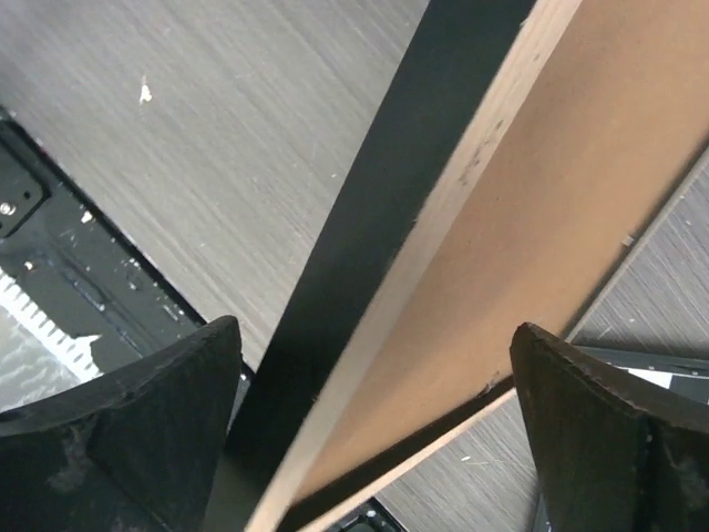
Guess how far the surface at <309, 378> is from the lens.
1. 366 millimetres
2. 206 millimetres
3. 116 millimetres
3

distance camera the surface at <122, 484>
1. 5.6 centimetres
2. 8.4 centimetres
2

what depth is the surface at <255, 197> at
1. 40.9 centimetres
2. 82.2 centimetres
1

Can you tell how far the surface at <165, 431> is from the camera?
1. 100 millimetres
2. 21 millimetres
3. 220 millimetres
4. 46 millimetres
1

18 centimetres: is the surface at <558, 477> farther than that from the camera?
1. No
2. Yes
1

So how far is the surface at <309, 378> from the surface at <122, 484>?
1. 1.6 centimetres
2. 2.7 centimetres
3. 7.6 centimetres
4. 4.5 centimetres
4

